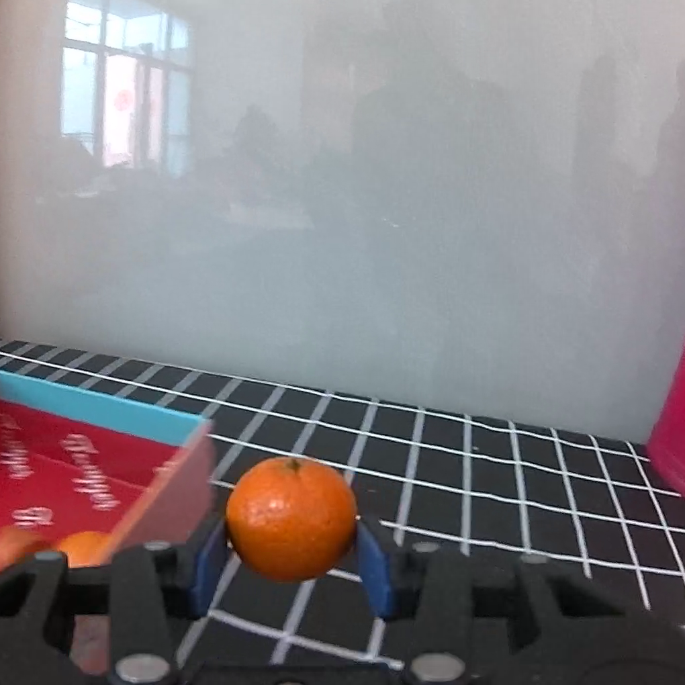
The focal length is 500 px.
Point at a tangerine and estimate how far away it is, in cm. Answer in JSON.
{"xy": [291, 512], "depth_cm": 12.8}
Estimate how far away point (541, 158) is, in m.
0.33
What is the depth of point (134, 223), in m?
0.45
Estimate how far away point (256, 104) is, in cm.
37.2
